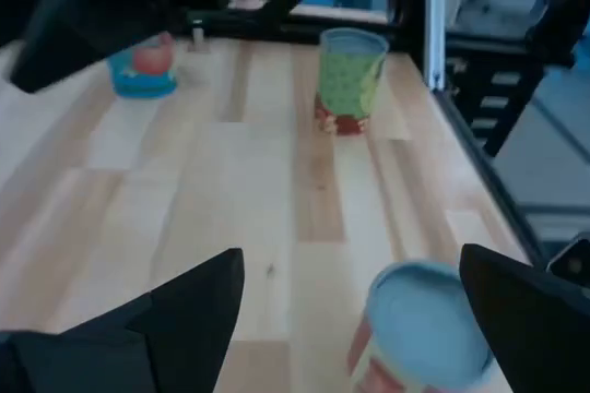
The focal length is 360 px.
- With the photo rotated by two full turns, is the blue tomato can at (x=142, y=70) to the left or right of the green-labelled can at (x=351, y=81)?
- left
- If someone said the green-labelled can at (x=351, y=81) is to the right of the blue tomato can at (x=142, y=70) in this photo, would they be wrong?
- no
